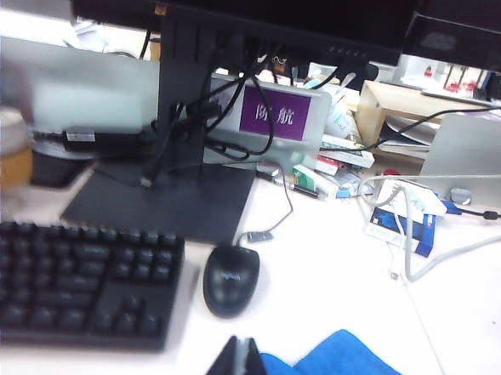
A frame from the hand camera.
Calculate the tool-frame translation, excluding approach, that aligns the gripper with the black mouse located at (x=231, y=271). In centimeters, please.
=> 4.6 to the left; 20.7 down
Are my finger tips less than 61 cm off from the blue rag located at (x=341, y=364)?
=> Yes.
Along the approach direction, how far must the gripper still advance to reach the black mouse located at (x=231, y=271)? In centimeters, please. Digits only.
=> 26.1
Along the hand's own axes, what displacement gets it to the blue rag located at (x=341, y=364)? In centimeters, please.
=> 6.7 to the right; 25.3 down; 18.2 forward
